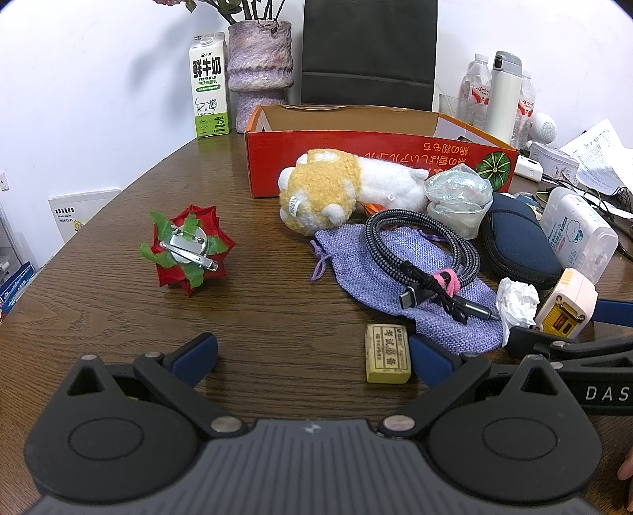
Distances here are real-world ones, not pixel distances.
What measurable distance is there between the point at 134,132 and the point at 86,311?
27.74 inches

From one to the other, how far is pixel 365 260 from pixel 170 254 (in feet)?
0.429

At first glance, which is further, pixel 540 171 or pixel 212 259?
pixel 540 171

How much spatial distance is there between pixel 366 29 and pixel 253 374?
0.573 meters

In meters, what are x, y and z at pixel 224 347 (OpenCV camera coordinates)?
(-0.051, 0.046, 0.157)

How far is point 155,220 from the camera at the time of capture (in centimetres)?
18.2

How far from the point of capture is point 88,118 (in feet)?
1.996

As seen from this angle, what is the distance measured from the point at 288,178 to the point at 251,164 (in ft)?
0.291

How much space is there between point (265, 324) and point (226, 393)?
0.050 m

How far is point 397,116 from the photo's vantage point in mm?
464

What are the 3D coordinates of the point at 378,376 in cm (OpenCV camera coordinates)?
(3.1, 5.4, 13.3)

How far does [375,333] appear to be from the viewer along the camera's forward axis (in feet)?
0.492

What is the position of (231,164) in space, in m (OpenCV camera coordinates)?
(-0.119, -0.145, 0.399)

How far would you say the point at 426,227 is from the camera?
0.762 ft

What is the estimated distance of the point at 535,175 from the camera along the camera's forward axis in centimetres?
40.4

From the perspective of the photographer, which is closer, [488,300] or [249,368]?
[249,368]

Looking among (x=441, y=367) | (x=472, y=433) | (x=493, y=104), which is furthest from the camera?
(x=493, y=104)

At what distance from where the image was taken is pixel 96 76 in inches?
20.95

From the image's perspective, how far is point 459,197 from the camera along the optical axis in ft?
0.711

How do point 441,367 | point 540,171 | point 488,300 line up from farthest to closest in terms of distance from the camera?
point 540,171 > point 488,300 > point 441,367

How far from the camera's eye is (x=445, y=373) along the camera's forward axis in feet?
0.324

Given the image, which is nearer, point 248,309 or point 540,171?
point 248,309

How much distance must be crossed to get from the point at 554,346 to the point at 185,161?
1.651ft
